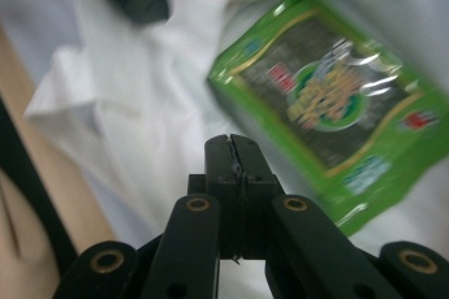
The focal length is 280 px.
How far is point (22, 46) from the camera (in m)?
0.237
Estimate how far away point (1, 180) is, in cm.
28.2
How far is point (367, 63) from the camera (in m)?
0.190
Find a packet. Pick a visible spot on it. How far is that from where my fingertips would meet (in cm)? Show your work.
Where the fingertips would meet: pixel (227, 164), depth ≈ 11.2 cm
Packet: pixel (315, 89), depth ≈ 18.8 cm
Ahead = object depth − fingertip depth = 18.8 − 11.2 = 7.6 cm
Right of the fingertips ≈ 6.5 cm
Down from the fingertips ≈ -4.5 cm
Total distance = √(ahead² + right² + down²) = √(7.6² + 6.5² + (-4.5)²) = 11.0 cm
